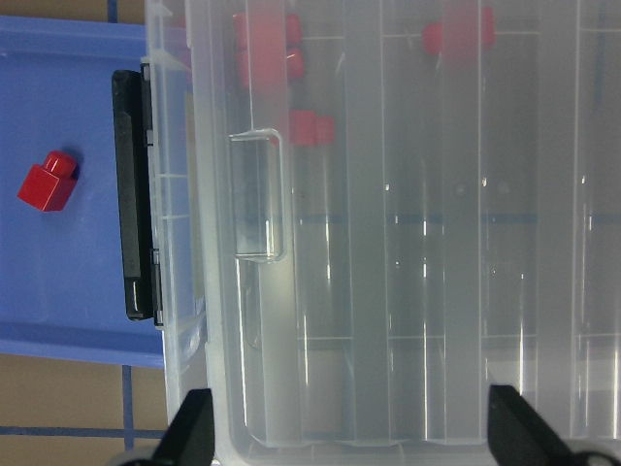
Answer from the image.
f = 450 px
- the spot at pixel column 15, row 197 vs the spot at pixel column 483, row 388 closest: the spot at pixel column 483, row 388
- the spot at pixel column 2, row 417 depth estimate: 48 cm
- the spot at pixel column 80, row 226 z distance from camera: 46 cm
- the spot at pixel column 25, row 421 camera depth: 48 cm
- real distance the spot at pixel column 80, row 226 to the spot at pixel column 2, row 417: 23 cm
